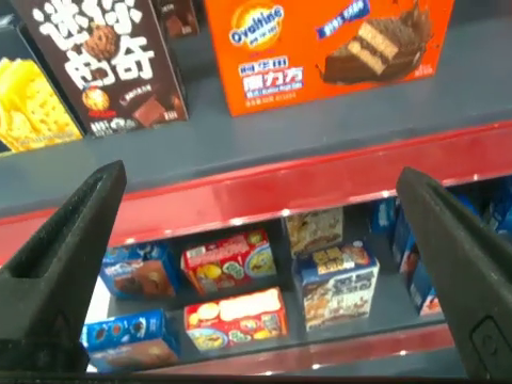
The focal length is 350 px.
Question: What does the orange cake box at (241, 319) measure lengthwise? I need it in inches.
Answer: Approx. 6.0 inches.

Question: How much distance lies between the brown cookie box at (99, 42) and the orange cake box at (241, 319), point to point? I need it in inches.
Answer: Approx. 16.7 inches.

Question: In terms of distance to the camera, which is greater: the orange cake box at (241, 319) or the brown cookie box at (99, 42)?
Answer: The orange cake box.

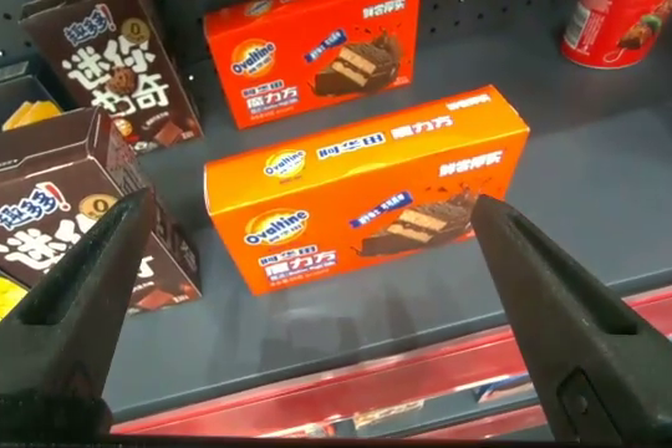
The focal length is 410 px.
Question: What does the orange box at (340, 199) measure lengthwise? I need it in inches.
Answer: Approx. 6.9 inches.

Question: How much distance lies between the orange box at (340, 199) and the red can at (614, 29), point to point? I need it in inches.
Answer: Approx. 12.0 inches.

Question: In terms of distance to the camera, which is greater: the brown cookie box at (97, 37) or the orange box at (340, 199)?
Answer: The brown cookie box.

